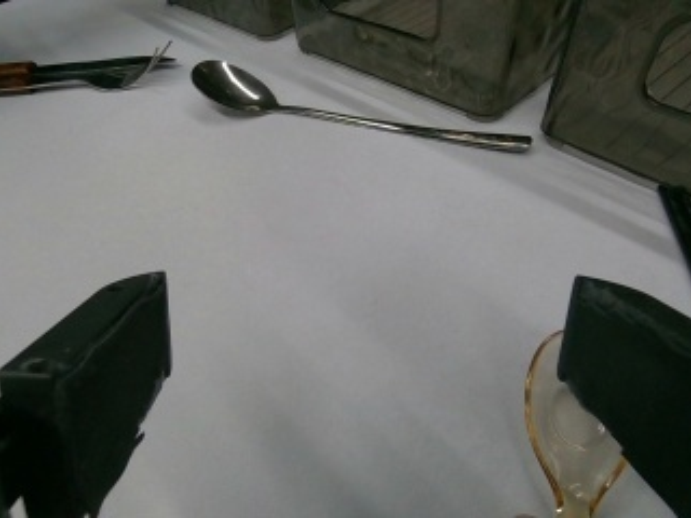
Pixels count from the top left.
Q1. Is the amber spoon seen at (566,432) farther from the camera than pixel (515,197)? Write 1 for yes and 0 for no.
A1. 0

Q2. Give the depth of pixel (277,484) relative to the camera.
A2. 130 millimetres

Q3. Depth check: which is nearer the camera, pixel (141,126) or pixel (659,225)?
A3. Pixel (659,225)

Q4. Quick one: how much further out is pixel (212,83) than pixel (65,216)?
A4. 37 millimetres

